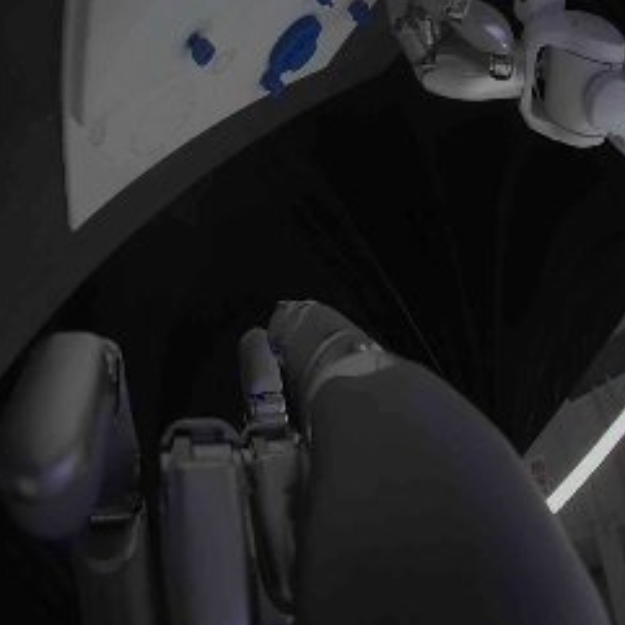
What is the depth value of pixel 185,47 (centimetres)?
Around 19.6 centimetres.
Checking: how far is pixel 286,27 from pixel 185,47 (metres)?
Around 0.134 metres.
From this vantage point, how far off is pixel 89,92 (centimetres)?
Around 15.4 centimetres.
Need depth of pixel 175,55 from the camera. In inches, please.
Around 7.6 inches.
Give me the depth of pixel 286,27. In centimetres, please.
Around 29.3 centimetres.
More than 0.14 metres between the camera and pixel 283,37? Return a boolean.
True
